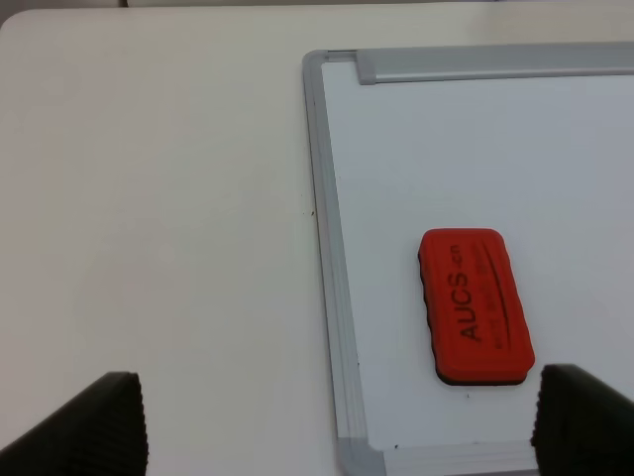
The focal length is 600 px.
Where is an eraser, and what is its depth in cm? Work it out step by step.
Location: (475, 306)
Endpoints: (463, 228), (488, 385)
Size in the image = sqrt((488 - 463)^2 + (385 - 228)^2) = 159 px
True size: about 9.3 cm
Depth = focal length * true size / size in the image = 600 * 9.3 / 159 = 35.1 cm
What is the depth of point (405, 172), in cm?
42.1
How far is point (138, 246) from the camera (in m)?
0.382
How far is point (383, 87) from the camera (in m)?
0.473
